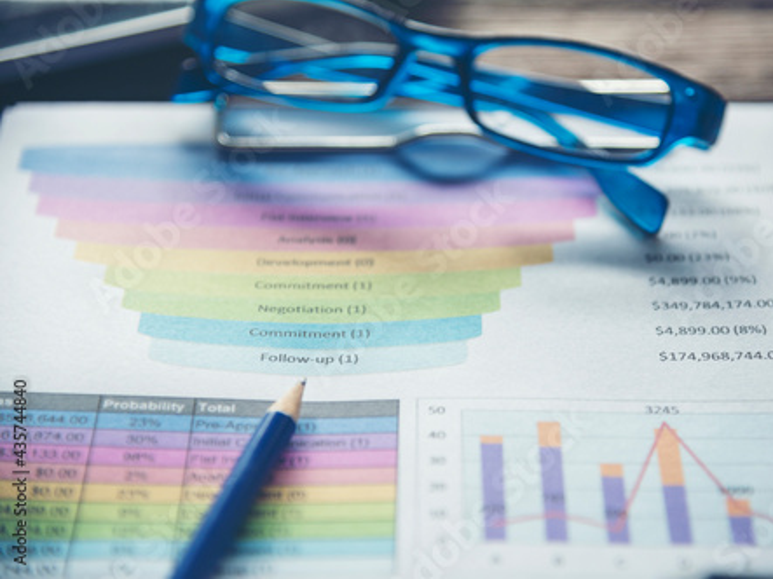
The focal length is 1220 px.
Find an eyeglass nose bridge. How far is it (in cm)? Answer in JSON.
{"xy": [433, 61], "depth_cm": 30.9}
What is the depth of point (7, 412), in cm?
26.1
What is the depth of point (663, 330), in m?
0.274
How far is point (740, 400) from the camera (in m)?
0.262
